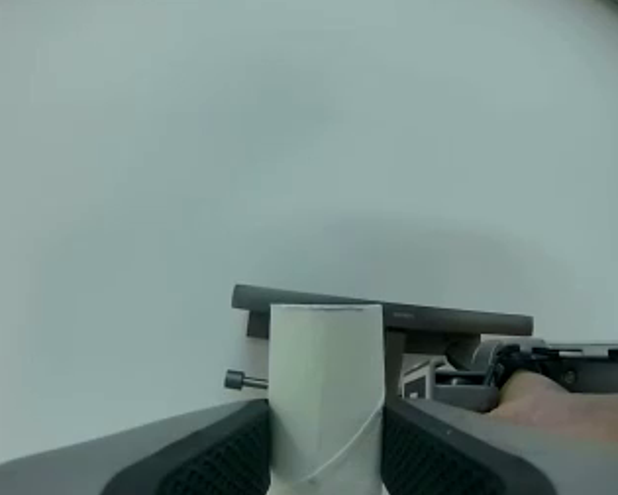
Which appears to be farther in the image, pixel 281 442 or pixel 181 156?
pixel 181 156

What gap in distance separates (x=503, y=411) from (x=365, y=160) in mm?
339

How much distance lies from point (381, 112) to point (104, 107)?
0.444 metres

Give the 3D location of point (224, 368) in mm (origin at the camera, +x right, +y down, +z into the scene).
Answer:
(-93, 132, 306)

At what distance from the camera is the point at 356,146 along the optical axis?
395 mm

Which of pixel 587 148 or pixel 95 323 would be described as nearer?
pixel 95 323

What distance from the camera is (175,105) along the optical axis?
1.351 ft

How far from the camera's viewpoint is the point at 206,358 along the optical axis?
0.308 m

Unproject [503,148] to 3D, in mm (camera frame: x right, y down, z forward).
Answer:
(309, -162, 410)

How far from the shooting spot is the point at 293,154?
38.7cm

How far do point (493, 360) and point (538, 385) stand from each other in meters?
0.032

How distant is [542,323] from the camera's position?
0.327 m

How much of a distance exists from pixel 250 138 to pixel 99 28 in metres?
0.515

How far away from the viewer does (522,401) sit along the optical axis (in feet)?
0.366

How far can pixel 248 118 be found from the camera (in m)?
0.404

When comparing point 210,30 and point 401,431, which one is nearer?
point 401,431

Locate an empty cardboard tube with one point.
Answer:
(326, 378)

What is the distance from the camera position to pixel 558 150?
0.421 meters
